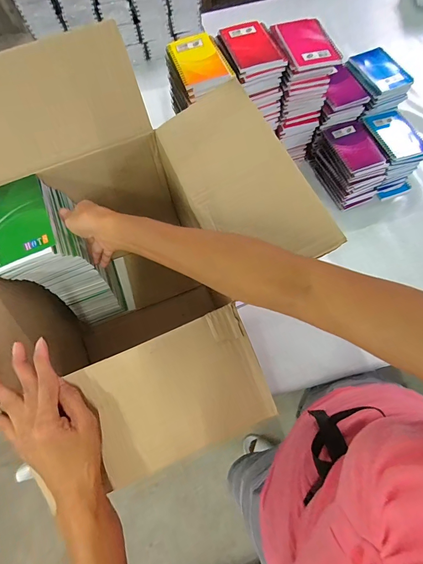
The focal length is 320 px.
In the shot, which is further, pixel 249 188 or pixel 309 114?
pixel 309 114

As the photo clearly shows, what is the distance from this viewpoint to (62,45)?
0.393 m

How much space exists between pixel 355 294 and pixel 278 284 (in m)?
0.068

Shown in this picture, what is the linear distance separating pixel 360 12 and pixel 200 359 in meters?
1.295

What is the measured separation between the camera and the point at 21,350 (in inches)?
13.66

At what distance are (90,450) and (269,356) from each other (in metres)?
0.403

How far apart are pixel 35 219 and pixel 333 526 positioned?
479 millimetres

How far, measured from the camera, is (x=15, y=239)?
0.427m

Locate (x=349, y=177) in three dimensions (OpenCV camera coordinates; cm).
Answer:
(30.5, -23.2, 68.3)

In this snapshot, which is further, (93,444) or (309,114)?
(309,114)

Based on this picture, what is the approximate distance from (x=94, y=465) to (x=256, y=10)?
1526 millimetres

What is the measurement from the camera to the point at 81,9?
878mm

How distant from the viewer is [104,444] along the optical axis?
0.362 metres

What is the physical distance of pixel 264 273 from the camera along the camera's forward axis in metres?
0.303

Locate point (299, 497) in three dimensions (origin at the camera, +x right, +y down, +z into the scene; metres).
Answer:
(0.113, 0.276, 0.415)

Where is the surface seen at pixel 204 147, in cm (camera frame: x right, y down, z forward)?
(-1.0, -19.1, 44.1)

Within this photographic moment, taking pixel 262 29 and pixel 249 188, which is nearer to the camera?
pixel 249 188

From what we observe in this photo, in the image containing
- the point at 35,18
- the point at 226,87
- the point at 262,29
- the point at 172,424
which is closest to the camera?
the point at 172,424

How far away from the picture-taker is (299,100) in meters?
0.637

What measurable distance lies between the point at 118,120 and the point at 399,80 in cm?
62.2

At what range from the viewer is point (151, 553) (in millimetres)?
1186

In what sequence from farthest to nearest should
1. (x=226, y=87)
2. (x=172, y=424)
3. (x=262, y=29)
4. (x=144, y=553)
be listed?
(x=144, y=553)
(x=262, y=29)
(x=226, y=87)
(x=172, y=424)

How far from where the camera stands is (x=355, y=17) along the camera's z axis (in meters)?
1.008
